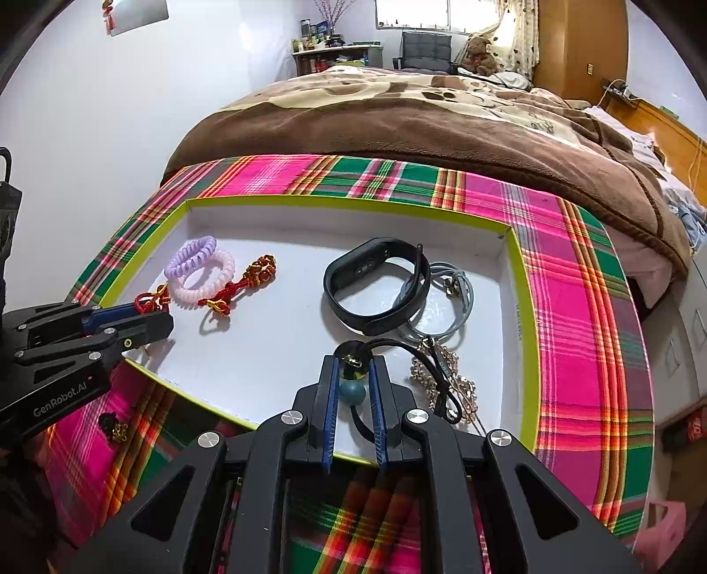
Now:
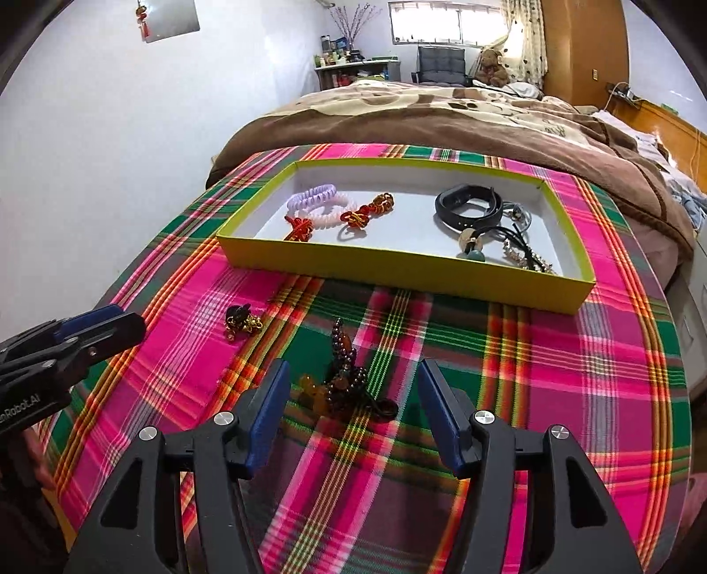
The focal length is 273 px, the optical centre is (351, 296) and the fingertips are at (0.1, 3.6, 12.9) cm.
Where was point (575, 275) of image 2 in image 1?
[514, 411]
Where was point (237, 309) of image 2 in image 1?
[106, 418]
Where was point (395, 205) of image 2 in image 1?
[278, 273]
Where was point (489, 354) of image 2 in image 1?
[338, 531]
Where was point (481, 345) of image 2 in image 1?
[330, 521]
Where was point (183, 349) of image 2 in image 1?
[82, 438]
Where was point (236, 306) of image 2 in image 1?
[105, 414]
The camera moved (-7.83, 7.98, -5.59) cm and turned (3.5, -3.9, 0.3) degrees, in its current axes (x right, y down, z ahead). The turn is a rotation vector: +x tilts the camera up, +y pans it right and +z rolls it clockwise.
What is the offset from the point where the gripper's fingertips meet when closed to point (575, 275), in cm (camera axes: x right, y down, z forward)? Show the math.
In image 1: (514, 411)
Lens distortion: too large to triangulate
Estimated depth ≈ 14.6 cm
Right of the camera ≈ 16.0 cm
Down from the camera ≈ -1.5 cm
From the fingertips = (right, down, depth) − fingertips = (16.0, -1.5, 14.6) − (0.1, 3.6, 12.9) = (15.9, -5.1, 1.7) cm
Is that point where the fingertips would close? no
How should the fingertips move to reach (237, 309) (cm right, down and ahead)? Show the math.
In image 1: (106, 418)
Lens distortion: too large to triangulate
Estimated depth ≈ 17.0 cm
Right of the camera ≈ -7.6 cm
Down from the camera ≈ 0.9 cm
From the fingertips = (right, down, depth) − fingertips = (-7.6, 0.9, 17.0) − (0.1, 3.6, 12.9) = (-7.7, -2.7, 4.1) cm
Is that point where the fingertips would close? no
